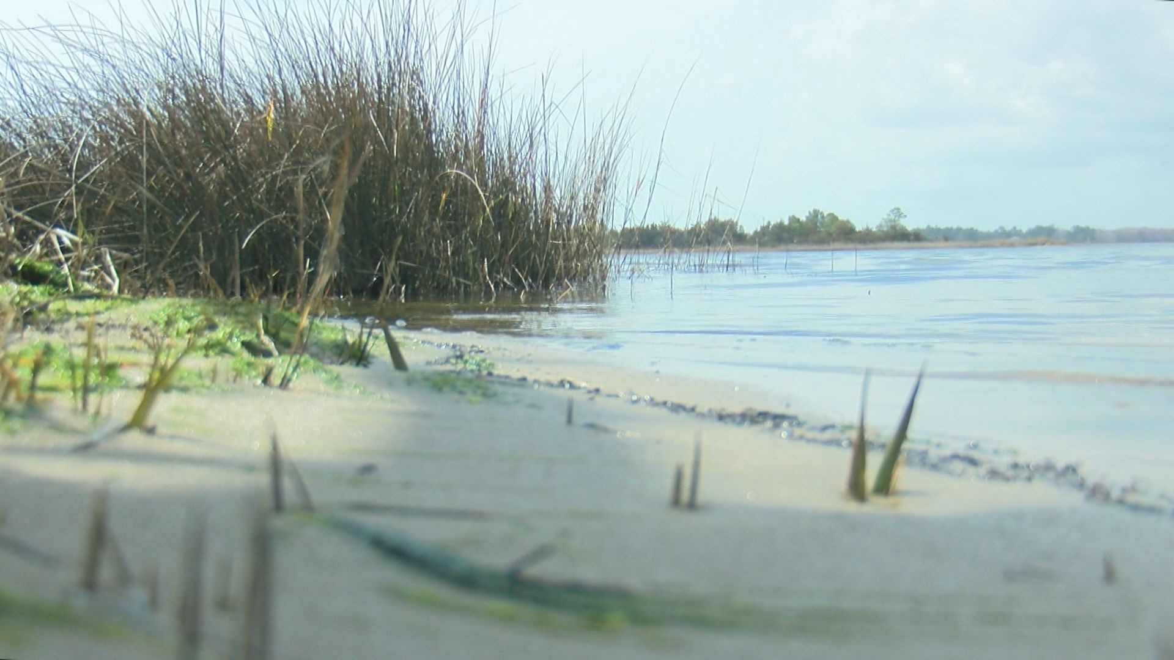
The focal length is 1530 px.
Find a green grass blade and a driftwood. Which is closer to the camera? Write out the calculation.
Green grass blade: at (860, 452), depth: about 88.8 cm
Driftwood: at (546, 588), depth: about 72.2 cm
Comparison: 72.2 < 88.8
Closer: driftwood
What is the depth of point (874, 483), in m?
0.916
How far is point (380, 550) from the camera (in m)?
0.754
